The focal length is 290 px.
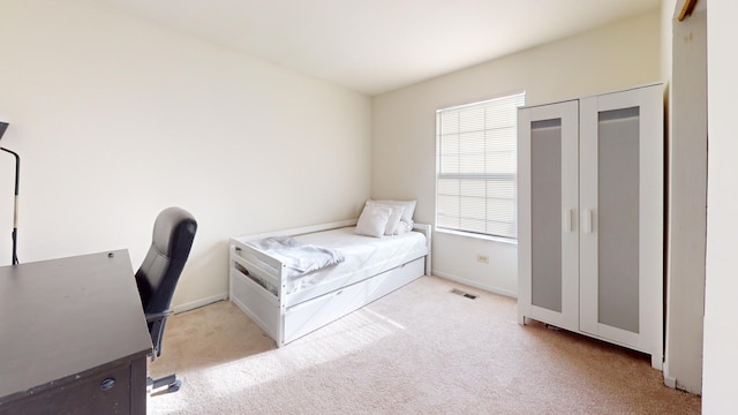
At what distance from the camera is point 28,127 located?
198cm

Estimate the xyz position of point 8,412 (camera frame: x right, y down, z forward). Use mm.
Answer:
(-731, 415, 582)

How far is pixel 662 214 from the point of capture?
6.04ft

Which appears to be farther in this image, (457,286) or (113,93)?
(457,286)

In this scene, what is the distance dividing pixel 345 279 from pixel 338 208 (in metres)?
1.60

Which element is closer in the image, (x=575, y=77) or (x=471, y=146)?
(x=575, y=77)

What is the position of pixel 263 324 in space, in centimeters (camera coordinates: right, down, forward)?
(-86, 96, 234)

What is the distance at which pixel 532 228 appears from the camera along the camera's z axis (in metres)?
2.36

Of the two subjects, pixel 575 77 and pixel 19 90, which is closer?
pixel 19 90

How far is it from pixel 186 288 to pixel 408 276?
7.63 ft

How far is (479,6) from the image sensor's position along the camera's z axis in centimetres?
218

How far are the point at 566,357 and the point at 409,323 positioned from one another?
1.13 m

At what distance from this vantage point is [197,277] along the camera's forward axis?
2.77 metres

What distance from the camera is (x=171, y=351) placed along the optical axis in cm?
205

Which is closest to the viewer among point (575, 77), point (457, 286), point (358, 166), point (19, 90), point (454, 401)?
point (454, 401)

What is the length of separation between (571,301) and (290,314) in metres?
2.14

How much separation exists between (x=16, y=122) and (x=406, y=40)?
3.02m

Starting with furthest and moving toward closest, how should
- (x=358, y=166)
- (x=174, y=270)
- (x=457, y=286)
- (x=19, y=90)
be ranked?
(x=358, y=166)
(x=457, y=286)
(x=19, y=90)
(x=174, y=270)

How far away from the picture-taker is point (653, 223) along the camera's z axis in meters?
1.87

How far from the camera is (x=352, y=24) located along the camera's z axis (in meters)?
2.46

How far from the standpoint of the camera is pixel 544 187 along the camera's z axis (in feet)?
7.55

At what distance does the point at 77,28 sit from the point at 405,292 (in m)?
3.59

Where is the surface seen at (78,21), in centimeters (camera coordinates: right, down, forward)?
(-215, -138, 213)
